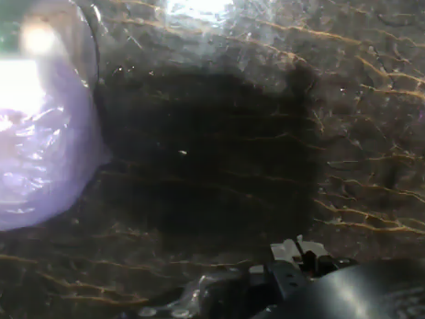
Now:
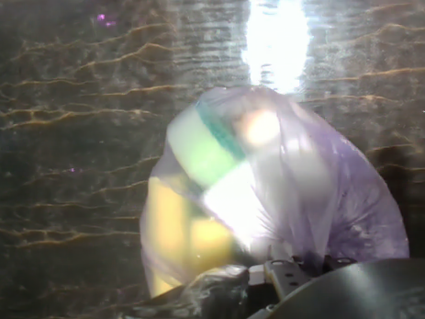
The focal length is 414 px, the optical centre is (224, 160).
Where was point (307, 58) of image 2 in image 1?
out of view
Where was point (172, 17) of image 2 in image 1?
out of view
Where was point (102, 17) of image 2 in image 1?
out of view
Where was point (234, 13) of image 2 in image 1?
out of view
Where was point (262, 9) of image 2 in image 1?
out of view
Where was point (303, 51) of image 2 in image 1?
out of view
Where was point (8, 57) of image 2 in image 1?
out of view
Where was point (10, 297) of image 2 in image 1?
out of view
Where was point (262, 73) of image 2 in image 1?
out of view
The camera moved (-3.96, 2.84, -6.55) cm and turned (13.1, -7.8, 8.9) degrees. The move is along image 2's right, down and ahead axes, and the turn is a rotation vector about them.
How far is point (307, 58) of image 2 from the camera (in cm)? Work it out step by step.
Match in image 1: out of view, so can't triangulate
Depth by eye ≈ 45.0 cm
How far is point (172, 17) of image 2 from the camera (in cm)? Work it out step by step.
Match in image 1: out of view, so can't triangulate
Depth by eye ≈ 46.0 cm
